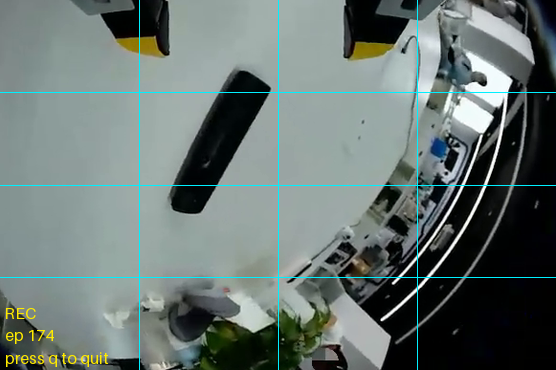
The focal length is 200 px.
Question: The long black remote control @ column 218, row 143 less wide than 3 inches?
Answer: Yes.

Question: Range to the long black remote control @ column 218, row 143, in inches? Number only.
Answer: 7.3

